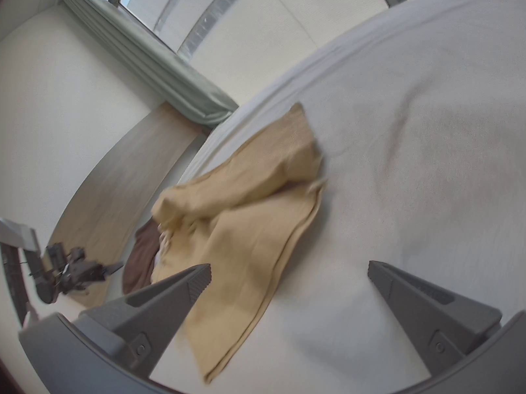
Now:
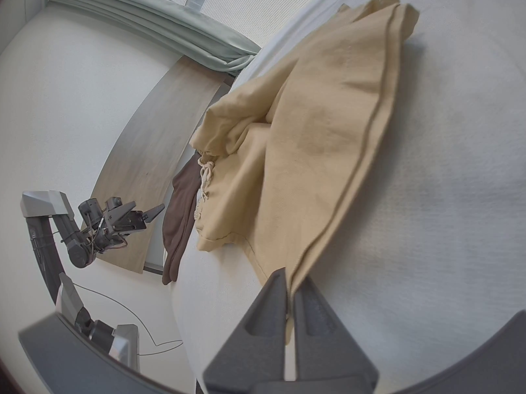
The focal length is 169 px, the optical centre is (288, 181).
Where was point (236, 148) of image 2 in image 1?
[189, 232]
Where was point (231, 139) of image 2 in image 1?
[185, 223]
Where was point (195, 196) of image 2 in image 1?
[154, 257]
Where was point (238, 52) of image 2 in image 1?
[217, 107]
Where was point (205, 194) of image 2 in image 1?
[162, 261]
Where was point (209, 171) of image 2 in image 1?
[167, 239]
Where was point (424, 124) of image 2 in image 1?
[296, 290]
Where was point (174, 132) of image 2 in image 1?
[145, 177]
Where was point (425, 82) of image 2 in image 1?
[311, 248]
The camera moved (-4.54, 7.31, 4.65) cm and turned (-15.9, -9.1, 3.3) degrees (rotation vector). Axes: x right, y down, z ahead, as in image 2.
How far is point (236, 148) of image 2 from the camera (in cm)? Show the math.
Match in image 1: (189, 232)
Lens distortion: too large to triangulate
Depth by eye ≈ 26.7 cm
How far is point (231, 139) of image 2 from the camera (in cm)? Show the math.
Match in image 1: (185, 223)
Lens distortion: too large to triangulate
Depth by eye ≈ 26.2 cm
